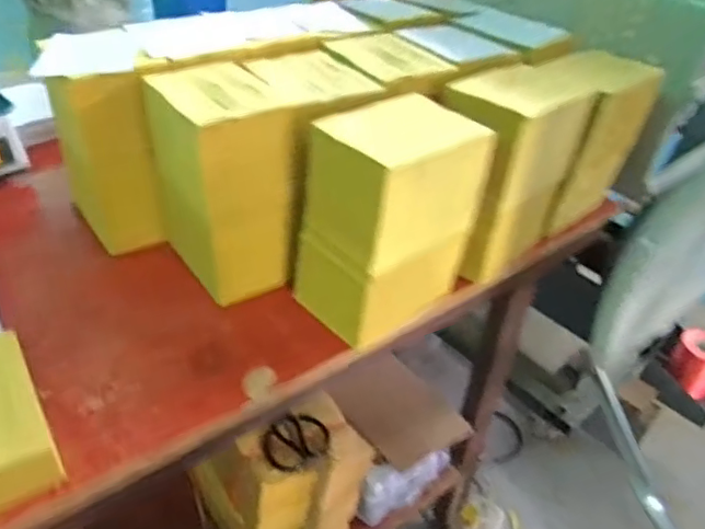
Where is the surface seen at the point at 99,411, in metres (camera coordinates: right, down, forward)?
(-0.250, 0.144, 0.599)

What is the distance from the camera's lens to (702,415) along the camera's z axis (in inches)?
62.45

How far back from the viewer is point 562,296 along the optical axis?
5.468 feet

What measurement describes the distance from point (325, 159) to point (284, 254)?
168 millimetres

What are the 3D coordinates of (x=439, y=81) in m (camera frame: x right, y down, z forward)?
(0.104, -0.220, 0.729)

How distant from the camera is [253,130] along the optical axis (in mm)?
648

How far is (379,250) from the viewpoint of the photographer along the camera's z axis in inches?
24.14

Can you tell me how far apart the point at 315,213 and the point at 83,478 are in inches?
13.32

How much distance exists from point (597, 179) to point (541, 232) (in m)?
0.110

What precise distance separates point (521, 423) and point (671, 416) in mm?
392

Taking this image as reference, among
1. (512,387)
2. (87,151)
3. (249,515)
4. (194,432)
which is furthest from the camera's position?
(512,387)

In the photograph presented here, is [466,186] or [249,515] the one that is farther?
[249,515]

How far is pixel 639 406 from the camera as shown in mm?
1671

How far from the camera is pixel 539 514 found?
1.624 metres

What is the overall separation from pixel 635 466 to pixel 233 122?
60.2cm

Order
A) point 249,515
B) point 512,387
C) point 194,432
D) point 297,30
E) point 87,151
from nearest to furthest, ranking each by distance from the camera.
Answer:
point 194,432 → point 87,151 → point 297,30 → point 249,515 → point 512,387

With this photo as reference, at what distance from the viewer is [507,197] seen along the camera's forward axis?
731mm

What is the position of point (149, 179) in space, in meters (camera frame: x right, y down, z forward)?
(-0.261, -0.110, 0.777)

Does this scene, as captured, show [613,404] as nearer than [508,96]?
Yes

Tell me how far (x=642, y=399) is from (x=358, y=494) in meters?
1.029

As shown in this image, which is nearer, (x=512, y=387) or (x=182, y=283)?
(x=182, y=283)

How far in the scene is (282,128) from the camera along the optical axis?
2.211ft

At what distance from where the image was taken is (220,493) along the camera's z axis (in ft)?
3.237
